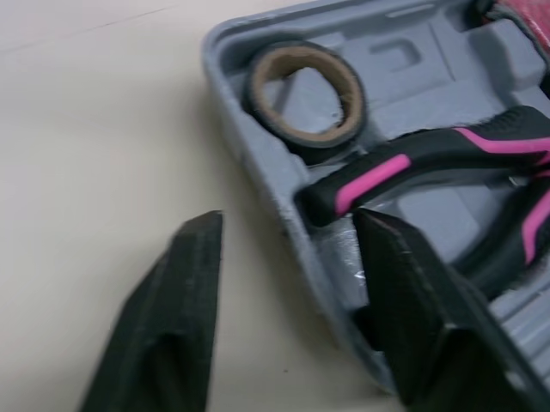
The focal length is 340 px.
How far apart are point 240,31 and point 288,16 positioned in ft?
0.060

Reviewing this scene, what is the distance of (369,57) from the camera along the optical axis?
5.10 inches

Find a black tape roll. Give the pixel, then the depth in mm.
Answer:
(305, 89), 110 mm

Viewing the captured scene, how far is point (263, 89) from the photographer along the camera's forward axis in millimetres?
108

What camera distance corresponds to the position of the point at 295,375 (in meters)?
0.092

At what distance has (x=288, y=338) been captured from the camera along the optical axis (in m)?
0.095

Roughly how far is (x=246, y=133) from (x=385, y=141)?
0.049m

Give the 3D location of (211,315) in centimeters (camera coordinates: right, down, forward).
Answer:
(-1.5, 2.5, 7.6)

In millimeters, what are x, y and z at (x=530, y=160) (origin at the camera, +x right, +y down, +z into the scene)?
(91, -16, 119)

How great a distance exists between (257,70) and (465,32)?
9.9 centimetres

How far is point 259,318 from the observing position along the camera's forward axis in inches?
3.78

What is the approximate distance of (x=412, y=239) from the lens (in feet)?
0.251

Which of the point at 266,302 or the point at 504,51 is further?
the point at 504,51

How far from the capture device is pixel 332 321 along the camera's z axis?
8.7cm

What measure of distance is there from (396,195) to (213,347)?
7.6cm

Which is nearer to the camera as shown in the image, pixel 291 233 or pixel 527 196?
pixel 291 233

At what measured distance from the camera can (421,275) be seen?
2.50 inches
